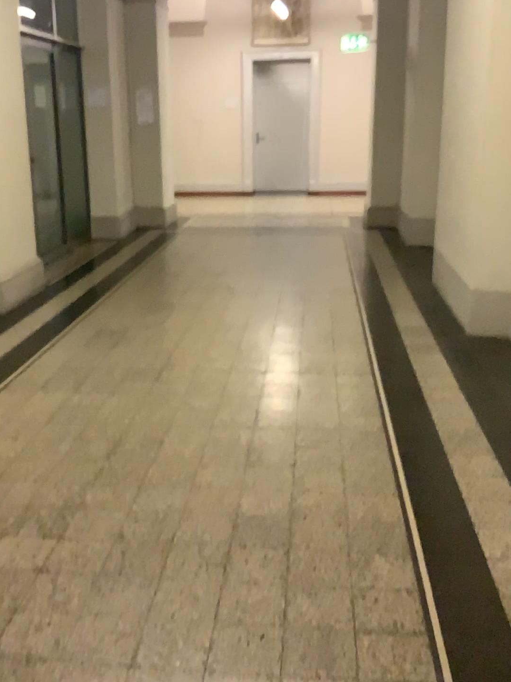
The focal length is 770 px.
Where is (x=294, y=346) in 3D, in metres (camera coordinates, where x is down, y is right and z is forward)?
(0.03, 0.24, 4.77)

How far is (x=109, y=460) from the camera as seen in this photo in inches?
129

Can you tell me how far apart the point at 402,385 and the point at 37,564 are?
2.24 meters

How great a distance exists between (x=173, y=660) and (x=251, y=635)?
0.24 meters

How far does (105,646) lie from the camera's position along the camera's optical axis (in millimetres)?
2167

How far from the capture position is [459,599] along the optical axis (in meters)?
2.37

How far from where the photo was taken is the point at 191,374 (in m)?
4.31

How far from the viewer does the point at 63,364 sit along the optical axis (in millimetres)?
4496

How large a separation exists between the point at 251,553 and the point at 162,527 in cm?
36

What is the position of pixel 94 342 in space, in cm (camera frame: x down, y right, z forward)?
(1, -103, 488)

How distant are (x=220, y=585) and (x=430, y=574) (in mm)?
664

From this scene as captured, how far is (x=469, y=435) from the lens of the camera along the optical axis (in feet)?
11.5

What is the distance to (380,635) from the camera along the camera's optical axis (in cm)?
222

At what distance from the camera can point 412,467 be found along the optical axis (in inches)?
127

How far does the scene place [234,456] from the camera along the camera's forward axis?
10.9ft

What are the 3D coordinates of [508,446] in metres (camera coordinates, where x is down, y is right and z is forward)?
(0.45, 1.09, 3.38)
